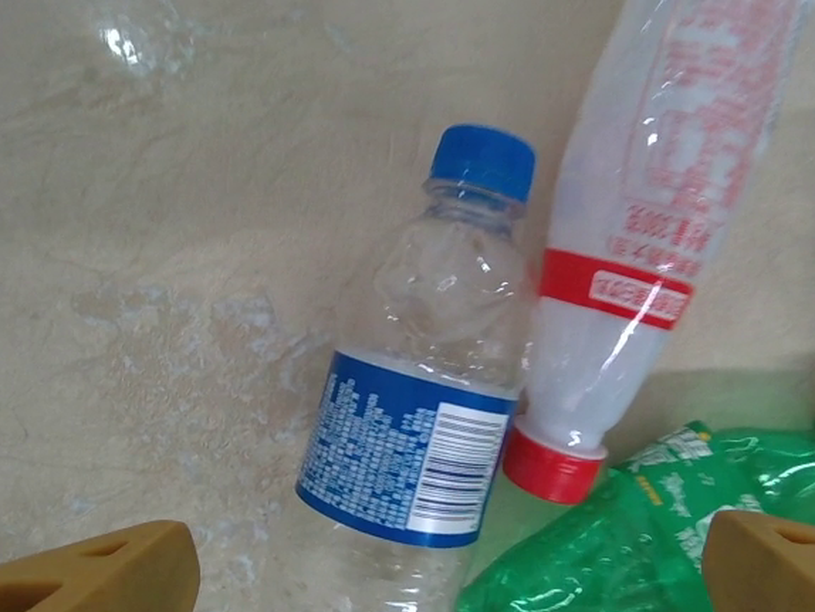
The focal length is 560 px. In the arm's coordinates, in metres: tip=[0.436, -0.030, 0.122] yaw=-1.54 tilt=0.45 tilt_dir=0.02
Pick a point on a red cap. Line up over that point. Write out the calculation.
Red cap: at (554, 476)
Spot straight below the gripper: (443, 472)
Error right in the picture ≈ 0.034 m
Error up in the picture ≈ -0.008 m
Picture right, in the arm's axes = (cos(yaw), sin(yaw)) = (cos(-1.54), sin(-1.54)) = (0.031, -1.000)
Picture up, in the arm's axes = (-sin(yaw), cos(yaw)) = (1.000, 0.031)
Move = error right * picture right + error up * picture up = 0.034 * (0.031, -1.000) + (-0.008) * (1.000, 0.031) = (-0.007, -0.034) m
New position = tip + move = (0.436, -0.030) + (-0.007, -0.034) = (0.429, -0.064) m
Length of the move = sqrt((-0.007)^2 + (-0.034)^2) = 0.035 m
Already lined up (within 0.02 m)? 0.035 >= 0.02, so no
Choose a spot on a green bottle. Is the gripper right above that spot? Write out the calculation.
Green bottle: at (598, 599)
Spot straight below the gripper: (443, 472)
Error right in the picture ≈ 0.045 m
Error up in the picture ≈ -0.041 m
Picture right, in the arm's axes = (cos(yaw), sin(yaw)) = (cos(-1.54), sin(-1.54)) = (0.031, -1.000)
Picture up, in the arm's axes = (-sin(yaw), cos(yaw)) = (1.000, 0.031)
Move = error right * picture right + error up * picture up = 0.045 * (0.031, -1.000) + (-0.041) * (1.000, 0.031) = (-0.040, -0.046) m
New position = tip + move = (0.436, -0.030) + (-0.040, -0.046) = (0.396, -0.076) m
Length of the move = sqrt((-0.040)^2 + (-0.046)^2) = 0.061 m
Lined up (within 0.02 m)? 0.061 >= 0.02, so no
